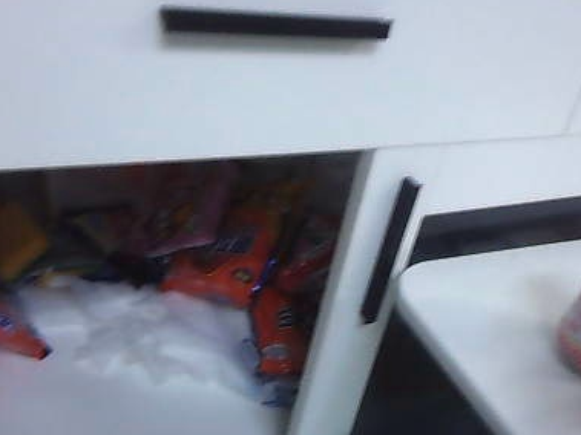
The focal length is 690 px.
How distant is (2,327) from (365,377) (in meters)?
0.379

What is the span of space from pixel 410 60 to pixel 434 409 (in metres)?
0.466

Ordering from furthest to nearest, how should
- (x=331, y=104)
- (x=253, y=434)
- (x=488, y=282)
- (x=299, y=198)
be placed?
(x=299, y=198)
(x=253, y=434)
(x=488, y=282)
(x=331, y=104)

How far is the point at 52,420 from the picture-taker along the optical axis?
2.457 ft

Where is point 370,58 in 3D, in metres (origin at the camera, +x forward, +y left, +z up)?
(0.466, -0.054, 0.107)

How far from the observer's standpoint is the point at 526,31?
1.675ft

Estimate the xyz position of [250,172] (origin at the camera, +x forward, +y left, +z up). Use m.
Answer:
(0.963, 0.055, 0.063)

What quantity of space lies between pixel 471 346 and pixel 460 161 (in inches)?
5.96

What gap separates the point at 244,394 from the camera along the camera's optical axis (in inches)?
32.26

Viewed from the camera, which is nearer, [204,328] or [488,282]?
[488,282]

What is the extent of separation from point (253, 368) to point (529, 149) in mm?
414

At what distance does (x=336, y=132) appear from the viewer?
491mm

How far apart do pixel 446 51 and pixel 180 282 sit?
1.712ft

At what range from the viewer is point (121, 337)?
0.837 meters

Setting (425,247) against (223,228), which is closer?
(425,247)

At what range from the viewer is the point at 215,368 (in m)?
0.818

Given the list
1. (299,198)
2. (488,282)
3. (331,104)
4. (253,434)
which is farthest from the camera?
(299,198)

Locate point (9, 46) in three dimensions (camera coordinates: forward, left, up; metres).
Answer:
(0.367, 0.143, 0.088)

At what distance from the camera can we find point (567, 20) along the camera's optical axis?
52.2 cm

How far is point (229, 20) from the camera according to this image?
1.295 ft

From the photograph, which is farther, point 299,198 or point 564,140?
point 299,198

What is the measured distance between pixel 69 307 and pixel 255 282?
0.757ft

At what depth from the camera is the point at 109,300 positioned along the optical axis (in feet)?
2.880
